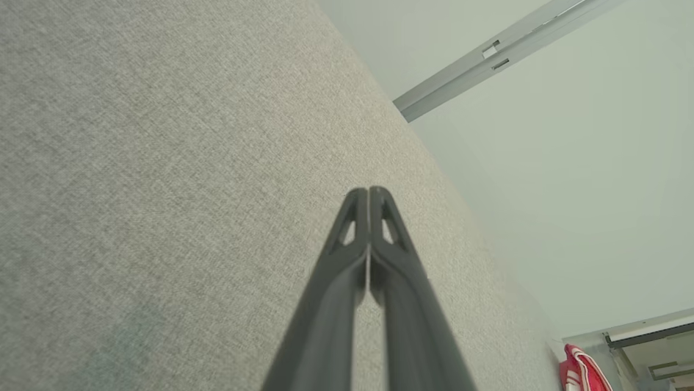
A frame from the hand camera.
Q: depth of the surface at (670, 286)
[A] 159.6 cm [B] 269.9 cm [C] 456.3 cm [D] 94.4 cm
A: [D] 94.4 cm
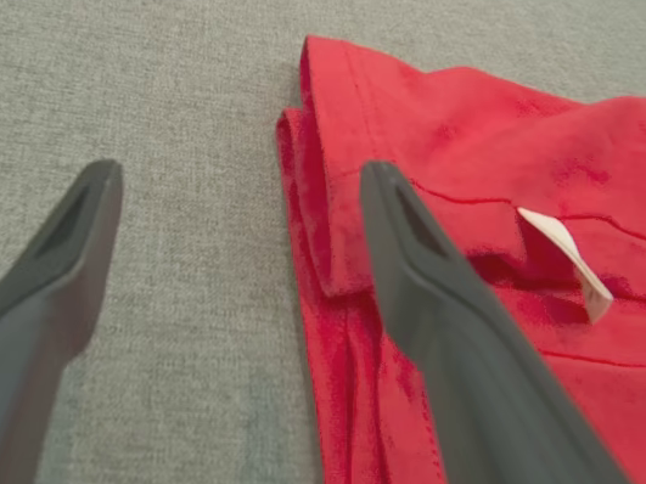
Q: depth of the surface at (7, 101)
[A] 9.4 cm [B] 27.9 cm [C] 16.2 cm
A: [C] 16.2 cm
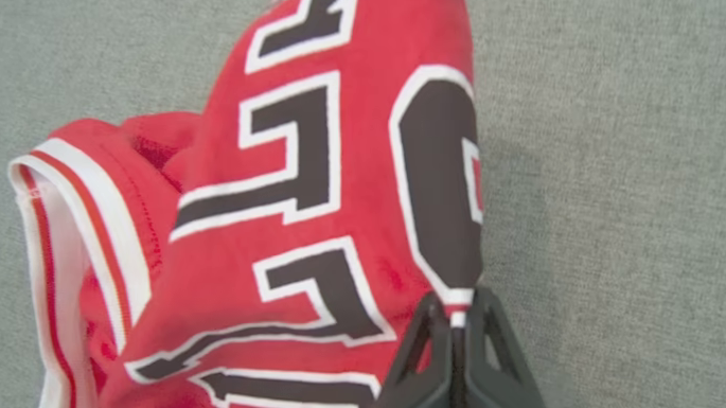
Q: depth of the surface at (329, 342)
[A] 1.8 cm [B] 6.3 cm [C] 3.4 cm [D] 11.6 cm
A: [D] 11.6 cm
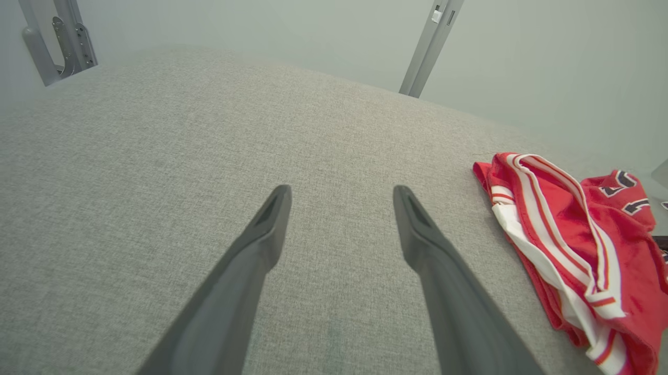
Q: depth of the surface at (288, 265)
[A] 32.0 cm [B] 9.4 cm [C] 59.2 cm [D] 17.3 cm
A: [D] 17.3 cm
